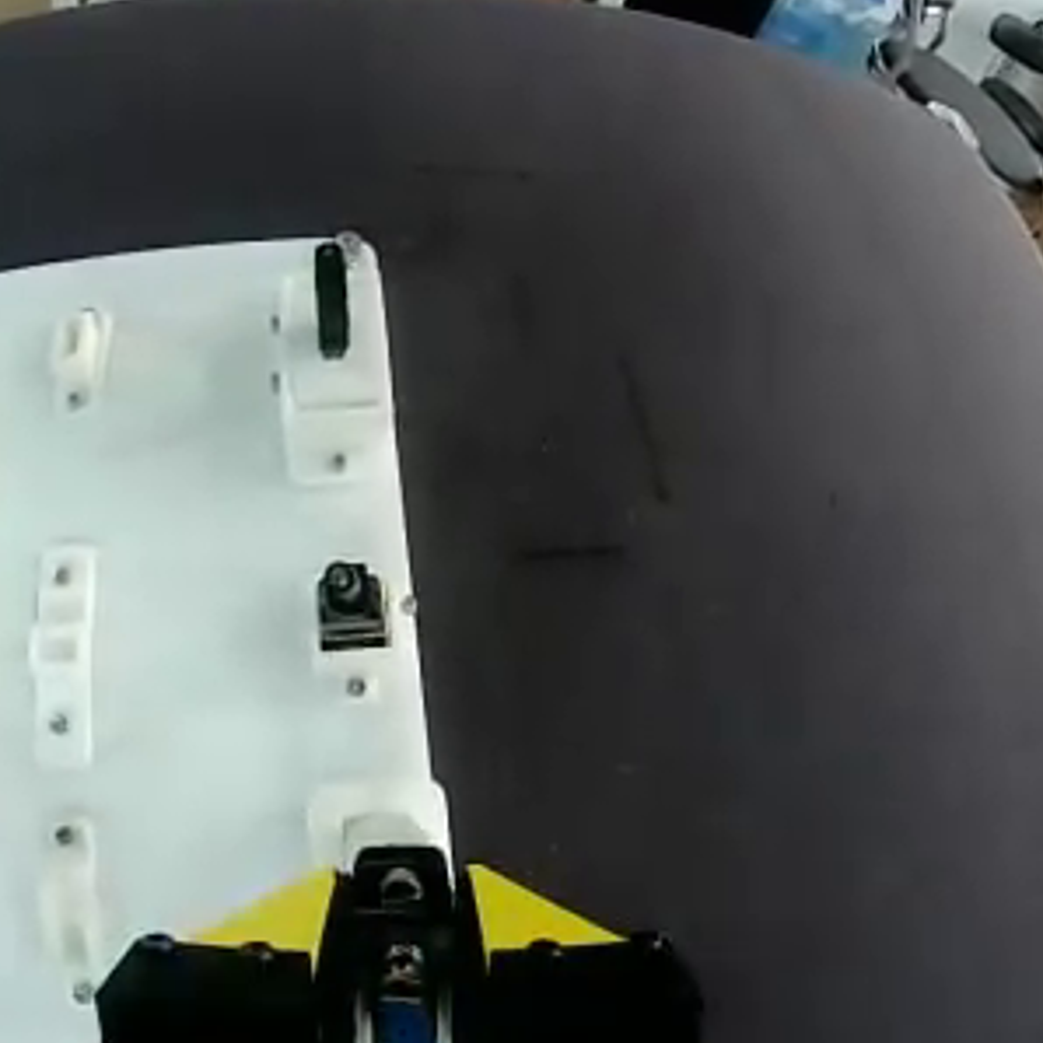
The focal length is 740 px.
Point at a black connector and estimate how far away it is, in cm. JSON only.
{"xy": [355, 607], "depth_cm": 17.3}
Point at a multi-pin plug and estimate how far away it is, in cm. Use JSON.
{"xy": [397, 1013], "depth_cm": 9.4}
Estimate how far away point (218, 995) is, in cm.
7.2
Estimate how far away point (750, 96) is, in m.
0.309
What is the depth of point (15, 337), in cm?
20.1
